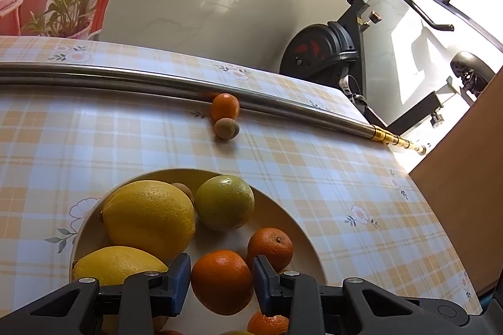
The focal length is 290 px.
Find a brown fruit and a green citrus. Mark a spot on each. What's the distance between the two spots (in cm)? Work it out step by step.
Brown fruit: at (226, 128), depth ≈ 32.4 cm
Green citrus: at (225, 203), depth ≈ 21.9 cm
Offset in the image plane ≈ 8.1 cm
Depth offset = 32.4 − 21.9 = 10.5 cm
Total distance = √(offset in the image plane² + depth offset²) = √(8.1² + 10.5²) = 13.3 cm
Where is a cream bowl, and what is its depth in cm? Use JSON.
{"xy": [305, 251], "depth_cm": 24.3}
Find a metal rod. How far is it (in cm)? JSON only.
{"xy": [108, 76], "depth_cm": 30.2}
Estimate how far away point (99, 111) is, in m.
0.291
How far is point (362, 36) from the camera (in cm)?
98.9
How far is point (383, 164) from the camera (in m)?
0.469
